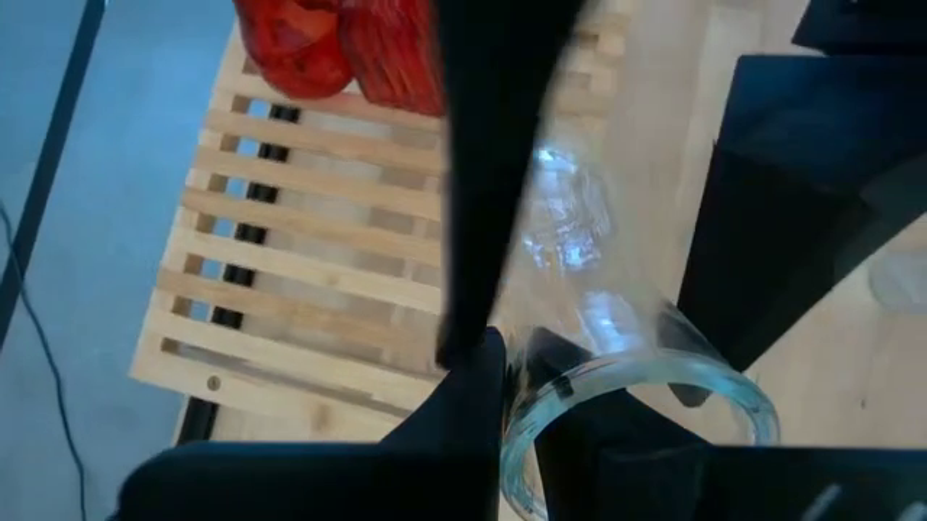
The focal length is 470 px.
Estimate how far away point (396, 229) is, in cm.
28.6
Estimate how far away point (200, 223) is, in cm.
29.7
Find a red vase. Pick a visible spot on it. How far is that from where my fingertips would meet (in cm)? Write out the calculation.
Where the fingertips would meet: pixel (511, 347), depth ≈ 11.0 cm
Red vase: pixel (287, 26), depth ≈ 23.9 cm
Ahead = object depth − fingertip depth = 23.9 − 11.0 = 12.9 cm
Right of the fingertips ≈ -10.3 cm
Down from the fingertips ≈ -14.2 cm
Straight-line distance = √(ahead² + right² + down²) = √(12.9² + (-10.3)² + (-14.2)²) = 21.8 cm
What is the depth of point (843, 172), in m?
0.075
